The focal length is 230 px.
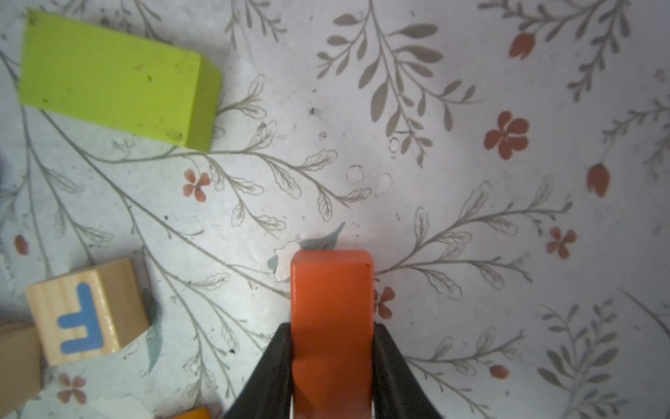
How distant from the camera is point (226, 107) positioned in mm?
93

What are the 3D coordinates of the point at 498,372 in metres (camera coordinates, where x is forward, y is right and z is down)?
(0.099, 0.070, 0.066)

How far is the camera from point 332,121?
9.2 cm

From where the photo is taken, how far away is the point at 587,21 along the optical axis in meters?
0.09

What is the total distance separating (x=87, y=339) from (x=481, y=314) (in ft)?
0.50

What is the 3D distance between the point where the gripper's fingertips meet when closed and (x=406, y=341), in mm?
33

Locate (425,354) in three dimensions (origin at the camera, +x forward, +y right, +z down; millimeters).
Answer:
(99, 39, 59)

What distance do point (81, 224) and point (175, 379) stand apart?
7.3 cm

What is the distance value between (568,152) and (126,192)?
0.582 ft

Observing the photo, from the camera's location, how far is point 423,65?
0.09m

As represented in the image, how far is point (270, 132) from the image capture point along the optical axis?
9.3 centimetres

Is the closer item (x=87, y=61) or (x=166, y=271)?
(x=87, y=61)

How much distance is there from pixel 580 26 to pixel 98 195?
0.652 ft

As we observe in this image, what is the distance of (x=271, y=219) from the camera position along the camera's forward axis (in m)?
0.10

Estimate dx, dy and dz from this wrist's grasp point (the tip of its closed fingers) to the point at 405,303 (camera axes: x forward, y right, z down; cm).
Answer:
(0.3, 3.1, -1.2)

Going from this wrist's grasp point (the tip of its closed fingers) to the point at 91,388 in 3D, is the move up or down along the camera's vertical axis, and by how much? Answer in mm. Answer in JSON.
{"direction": "down", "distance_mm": 26}

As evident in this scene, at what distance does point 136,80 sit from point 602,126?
170mm

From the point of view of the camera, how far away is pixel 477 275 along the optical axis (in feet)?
0.31

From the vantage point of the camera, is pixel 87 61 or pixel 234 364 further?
pixel 234 364

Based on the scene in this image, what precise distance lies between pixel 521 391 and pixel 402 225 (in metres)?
0.08

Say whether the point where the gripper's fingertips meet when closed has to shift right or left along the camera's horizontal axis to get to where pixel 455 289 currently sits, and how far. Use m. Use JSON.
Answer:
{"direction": "right", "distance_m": 0.051}

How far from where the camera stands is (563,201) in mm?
92

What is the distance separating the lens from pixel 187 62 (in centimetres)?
7.7

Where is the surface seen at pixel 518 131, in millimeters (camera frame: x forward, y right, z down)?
(91, 72, -26)
